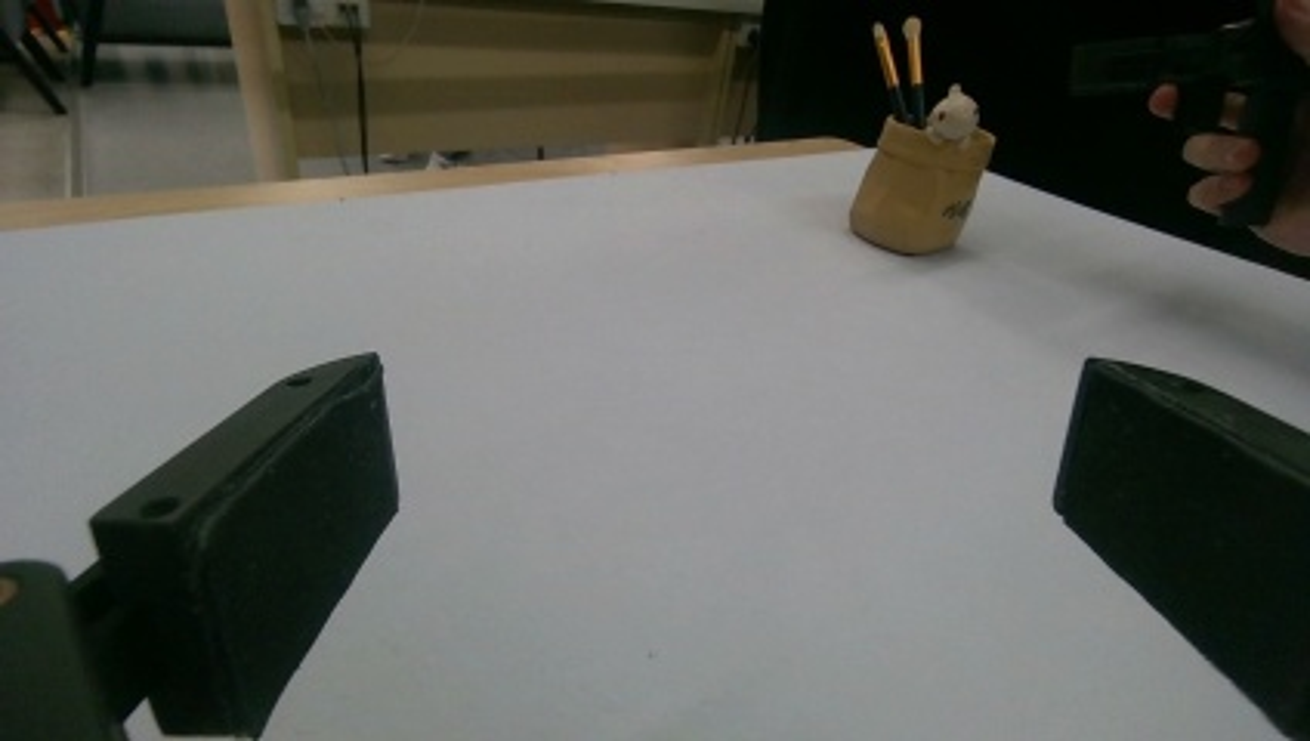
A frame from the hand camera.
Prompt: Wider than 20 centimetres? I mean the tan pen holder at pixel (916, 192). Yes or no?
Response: no

